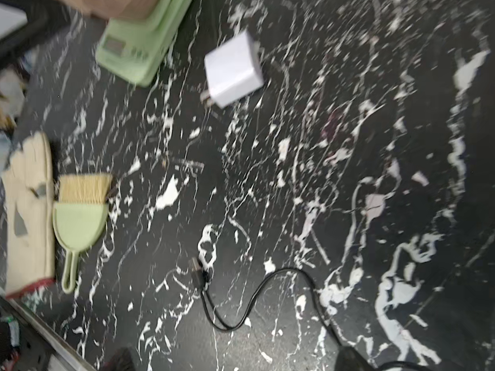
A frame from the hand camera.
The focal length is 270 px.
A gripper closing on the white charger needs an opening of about 6 cm.
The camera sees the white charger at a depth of 27 cm.
